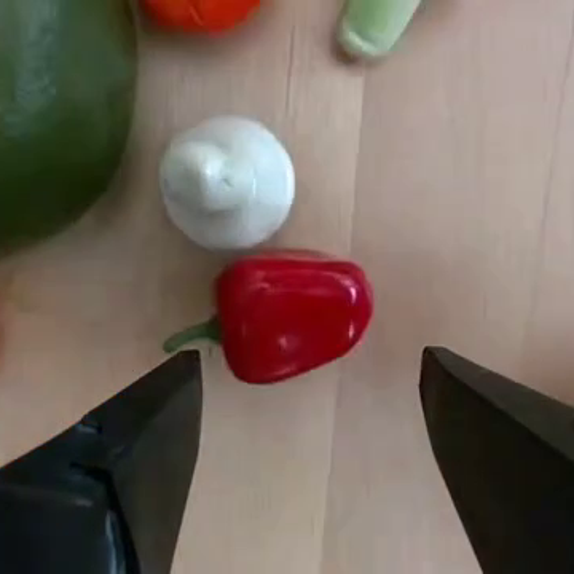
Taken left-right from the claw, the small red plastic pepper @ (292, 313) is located 0.3 centimeters left.
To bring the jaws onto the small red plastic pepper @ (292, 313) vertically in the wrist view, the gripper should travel 1.3 centimeters up.
